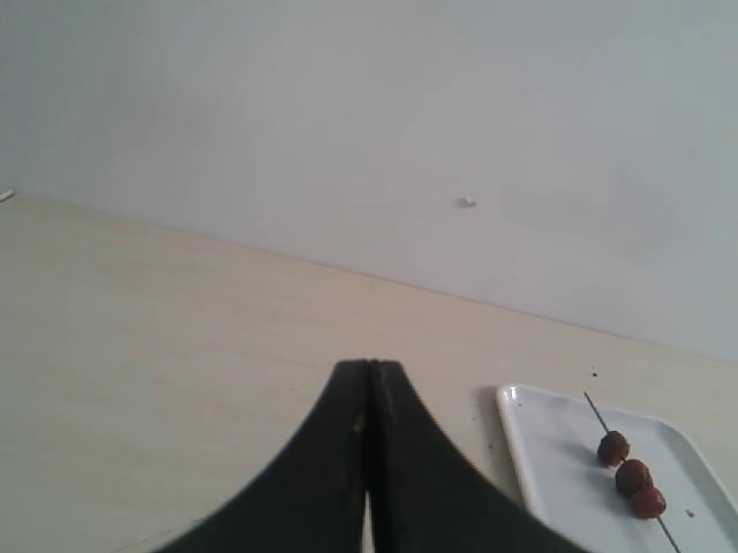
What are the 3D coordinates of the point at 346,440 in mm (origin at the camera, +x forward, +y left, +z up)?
(84, 3, -28)

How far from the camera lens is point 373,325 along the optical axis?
60.6 centimetres

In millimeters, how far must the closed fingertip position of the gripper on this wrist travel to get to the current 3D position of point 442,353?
484

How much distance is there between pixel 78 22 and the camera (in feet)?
1.914

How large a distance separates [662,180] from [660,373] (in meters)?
0.226

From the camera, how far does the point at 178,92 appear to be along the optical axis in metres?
0.613

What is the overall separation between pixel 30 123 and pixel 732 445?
31.92 inches

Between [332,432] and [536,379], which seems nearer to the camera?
[332,432]

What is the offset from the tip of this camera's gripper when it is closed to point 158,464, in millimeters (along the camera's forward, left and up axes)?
(254, 138, -108)

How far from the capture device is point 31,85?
61.3cm

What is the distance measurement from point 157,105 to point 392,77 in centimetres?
25.6

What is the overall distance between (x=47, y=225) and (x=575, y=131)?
587mm

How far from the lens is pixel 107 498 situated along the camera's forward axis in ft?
1.124

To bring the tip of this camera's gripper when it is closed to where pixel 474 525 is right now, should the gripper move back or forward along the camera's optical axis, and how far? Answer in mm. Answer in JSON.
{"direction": "back", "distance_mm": 56}

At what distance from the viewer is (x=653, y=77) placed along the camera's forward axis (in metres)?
0.601

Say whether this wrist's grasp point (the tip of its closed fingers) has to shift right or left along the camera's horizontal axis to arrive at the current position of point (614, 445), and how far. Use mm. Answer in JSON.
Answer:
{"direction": "right", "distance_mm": 208}

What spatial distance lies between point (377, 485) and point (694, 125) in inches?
25.97

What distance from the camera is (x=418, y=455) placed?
8.0cm

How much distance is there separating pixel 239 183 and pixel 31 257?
0.221m

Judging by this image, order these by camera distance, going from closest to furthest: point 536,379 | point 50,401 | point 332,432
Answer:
point 332,432 → point 50,401 → point 536,379

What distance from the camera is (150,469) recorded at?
1.212 feet

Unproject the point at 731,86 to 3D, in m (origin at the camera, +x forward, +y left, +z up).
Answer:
(0.604, -0.384, 0.173)

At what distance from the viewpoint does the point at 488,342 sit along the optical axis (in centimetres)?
63.6

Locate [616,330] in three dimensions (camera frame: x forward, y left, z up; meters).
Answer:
(0.736, -0.321, -0.103)

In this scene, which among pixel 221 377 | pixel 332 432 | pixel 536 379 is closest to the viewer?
pixel 332 432

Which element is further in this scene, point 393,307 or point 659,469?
point 393,307

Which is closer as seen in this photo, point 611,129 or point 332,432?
point 332,432
